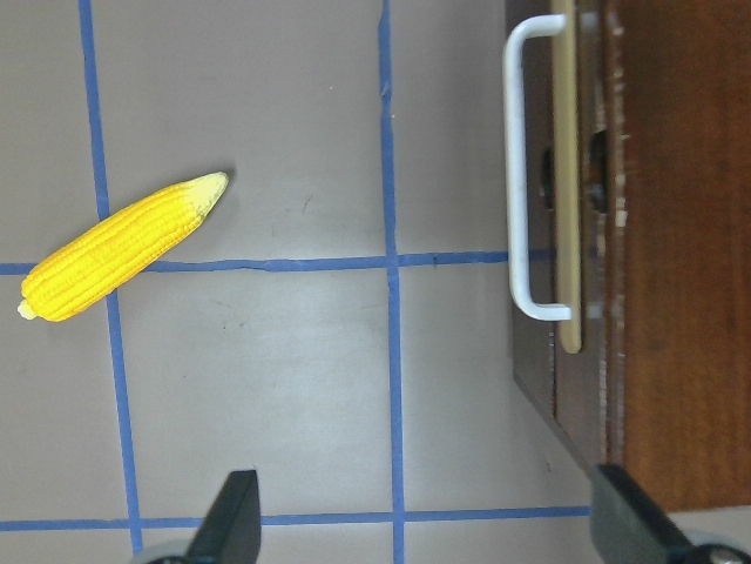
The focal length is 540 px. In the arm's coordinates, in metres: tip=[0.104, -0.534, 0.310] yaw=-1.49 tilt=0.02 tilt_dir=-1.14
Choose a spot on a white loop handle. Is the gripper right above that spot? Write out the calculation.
White loop handle: pixel (543, 26)
Going straight down, the gripper lands at: (389, 310)
Gap right in the picture ≈ 0.081 m
Gap up in the picture ≈ 0.177 m
Picture right, in the arm's axes = (cos(yaw), sin(yaw)) = (cos(-1.49), sin(-1.49)) = (0.081, -0.997)
Picture up, in the arm's axes = (-sin(yaw), cos(yaw)) = (0.997, 0.081)
Move = gap right · picture right + gap up · picture up = 0.081 · (0.081, -0.997) + 0.177 · (0.997, 0.081) = (0.183, -0.066) m
New position = tip + move = (0.104, -0.534) + (0.183, -0.066) = (0.287, -0.600) m
Distance to move = √(0.183² + (-0.066)²) = 0.195 m
Lined up (within 0.02 m)? 0.195 ≥ 0.02, so no
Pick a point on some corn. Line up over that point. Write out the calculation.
Corn: pixel (123, 243)
Going straight down, the gripper lands at: (389, 310)
Gap right in the picture ≈ -0.207 m
Gap up in the picture ≈ 0.065 m
Picture right, in the arm's axes = (cos(yaw), sin(yaw)) = (cos(-1.49), sin(-1.49)) = (0.081, -0.997)
Picture up, in the arm's axes = (-sin(yaw), cos(yaw)) = (0.997, 0.081)
Move = gap right · picture right + gap up · picture up = -0.207 · (0.081, -0.997) + 0.065 · (0.997, 0.081) = (0.048, 0.212) m
New position = tip + move = (0.104, -0.534) + (0.048, 0.212) = (0.152, -0.322) m
Distance to move = √(0.048² + 0.212²) = 0.217 m
Lined up already (within 0.02 m)? 0.217 ≥ 0.02, so no
